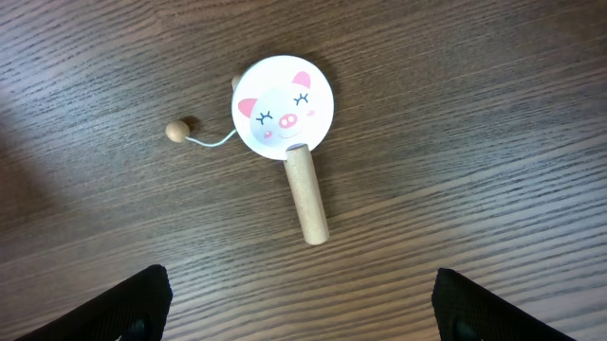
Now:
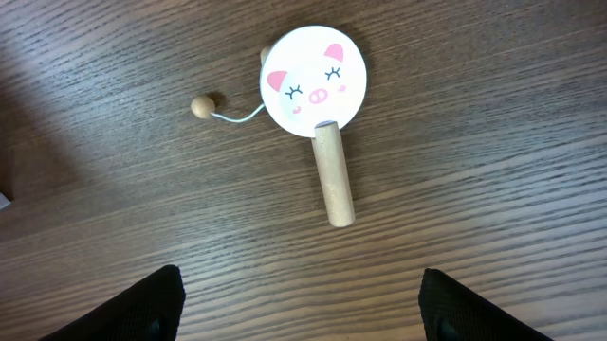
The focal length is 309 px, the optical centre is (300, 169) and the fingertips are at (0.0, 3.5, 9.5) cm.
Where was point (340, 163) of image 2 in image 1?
[312, 183]
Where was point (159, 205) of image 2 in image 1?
[136, 228]
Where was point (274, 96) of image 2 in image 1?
[245, 122]
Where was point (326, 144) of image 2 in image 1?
[298, 166]
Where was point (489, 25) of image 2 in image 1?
[444, 52]
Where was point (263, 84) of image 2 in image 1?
[234, 111]
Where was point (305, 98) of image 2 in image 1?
[276, 122]
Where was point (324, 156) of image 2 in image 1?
[296, 178]
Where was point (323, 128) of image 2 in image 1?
[294, 151]
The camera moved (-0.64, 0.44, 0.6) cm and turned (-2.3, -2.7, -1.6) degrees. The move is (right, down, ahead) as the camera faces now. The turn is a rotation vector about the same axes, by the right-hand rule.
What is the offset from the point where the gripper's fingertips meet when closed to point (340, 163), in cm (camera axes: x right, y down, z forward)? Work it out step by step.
Match in image 1: (312, 183)
Lens distortion: small
Without the rotation = (312, 183) rotated by (2.3, 2.7, 1.6) degrees = (326, 171)
Disparity in x = 326 - 340 = -14 px
Pixels from centre = 326 - 300 = 26 px
Depth = (focal length · move right - pixels from centre · move ahead) / disparity = (309 · (-0.64) - 26 · 0.6) / (-14) = (-197.76 - 15.6) / (-14) = -213.36 / (-14) = 15.2 cm
Right of the camera = (x - centre x) · depth / focal length = (340 - 300) · 15.2 / 309 = 2.0 cm
Down from the camera = (y - centre y) · depth / focal length = (163 - 169) · 15.2 / 309 = -0.3 cm
Offset = (right, down, depth) - fingertips = (2.0, -0.3, 15.2) - (0.0, 3.5, 9.5) = (2.0, -3.8, 5.7) cm
Between the fingers? no
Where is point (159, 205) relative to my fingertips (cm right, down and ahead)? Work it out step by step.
Match in image 1: (136, 228)
Lens distortion: small
Without the rotation = (136, 228) rotated by (2.3, 2.7, 1.6) degrees = (154, 210)
Disparity in x = 154 - 159 = -5 px, too small to triangulate
Depth by eye ≈ 18.9 cm
Right of the camera = (x - centre x) · depth / focal length = (159 - 300) · 18.9 / 309 = -8.6 cm
Down from the camera = (y - centre y) · depth / focal length = (205 - 169) · 18.9 / 309 = 2.2 cm
Offset = (right, down, depth) - fingertips = (-8.6, 2.2, 18.9) - (0.0, 3.5, 9.5) = (-8.6, -1.3, 9.4) cm
Between the fingers? no
